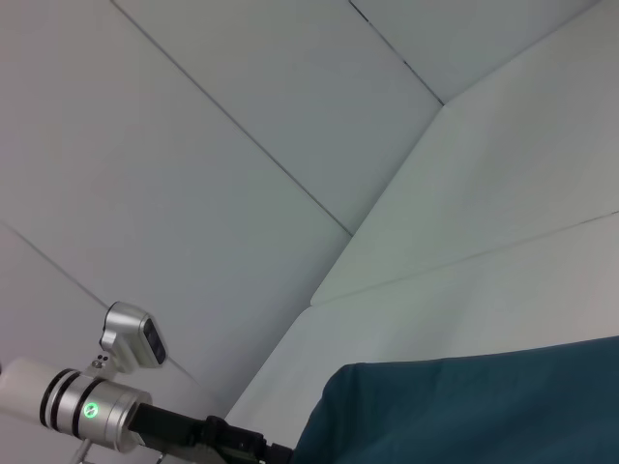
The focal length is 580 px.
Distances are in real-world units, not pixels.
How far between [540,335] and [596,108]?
0.359 m

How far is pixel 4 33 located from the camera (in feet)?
3.117

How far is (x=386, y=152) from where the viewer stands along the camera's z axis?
122.9 cm

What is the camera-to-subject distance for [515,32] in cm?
110.5

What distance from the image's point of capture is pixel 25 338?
0.865 meters

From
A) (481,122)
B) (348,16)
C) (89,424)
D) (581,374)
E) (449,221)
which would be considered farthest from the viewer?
(348,16)

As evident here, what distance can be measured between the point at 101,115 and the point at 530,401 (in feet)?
2.732

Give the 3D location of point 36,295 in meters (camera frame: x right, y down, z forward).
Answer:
(-0.417, 0.091, 0.885)

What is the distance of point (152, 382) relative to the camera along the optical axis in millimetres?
932

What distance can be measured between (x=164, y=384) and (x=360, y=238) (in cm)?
41.3

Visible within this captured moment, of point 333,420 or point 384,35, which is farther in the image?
point 384,35

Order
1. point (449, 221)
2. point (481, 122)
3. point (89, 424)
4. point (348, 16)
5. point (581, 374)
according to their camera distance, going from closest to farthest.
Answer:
point (581, 374) < point (89, 424) < point (449, 221) < point (481, 122) < point (348, 16)

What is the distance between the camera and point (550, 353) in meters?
0.432

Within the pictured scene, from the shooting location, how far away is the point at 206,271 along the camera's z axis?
3.308 ft

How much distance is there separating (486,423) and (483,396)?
0.029 metres

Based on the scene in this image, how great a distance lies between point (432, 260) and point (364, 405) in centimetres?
25.3

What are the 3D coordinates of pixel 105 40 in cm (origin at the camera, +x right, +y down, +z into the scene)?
(-36.2, -33.6, 102.2)

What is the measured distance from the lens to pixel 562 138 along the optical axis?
0.710m

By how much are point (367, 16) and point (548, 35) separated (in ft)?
1.279

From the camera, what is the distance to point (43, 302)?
0.887 meters

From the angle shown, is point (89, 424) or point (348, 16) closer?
point (89, 424)

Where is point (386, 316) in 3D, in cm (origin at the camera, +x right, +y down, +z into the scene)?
(8.8, 10.1, 72.0)

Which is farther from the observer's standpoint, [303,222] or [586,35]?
[303,222]
